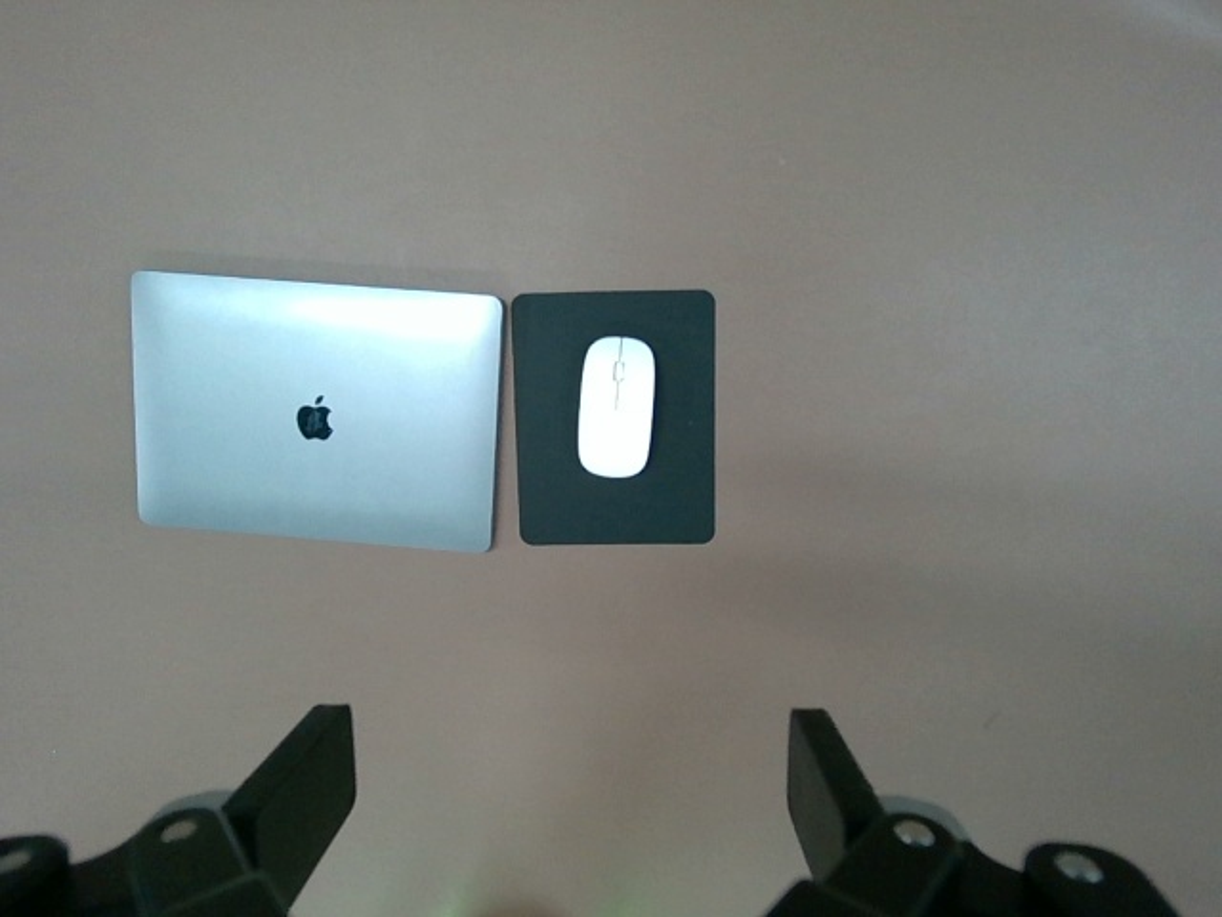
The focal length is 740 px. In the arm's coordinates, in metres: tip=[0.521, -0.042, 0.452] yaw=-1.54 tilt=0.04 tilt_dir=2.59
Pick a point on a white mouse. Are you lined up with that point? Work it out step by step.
White mouse: at (617, 373)
Spot straight below the gripper: (618, 475)
Error right in the image: about 0.001 m
Error up in the image: about 0.082 m
Image right, in the arm's axes = (cos(yaw), sin(yaw)) = (cos(-1.54), sin(-1.54)) = (0.031, -1.000)
Image up, in the arm's axes = (-sin(yaw), cos(yaw)) = (1.000, 0.031)
Move = error right * image right + error up * image up = 0.001 * (0.031, -1.000) + 0.082 * (1.000, 0.031) = (0.082, 0.002) m
Goal = tip + move = (0.521, -0.042) + (0.082, 0.002) = (0.603, -0.040) m
Distance to move = sqrt(0.082^2 + 0.002^2) = 0.082 m
Lined up (within 0.02 m)? 0.082 >= 0.02, so no
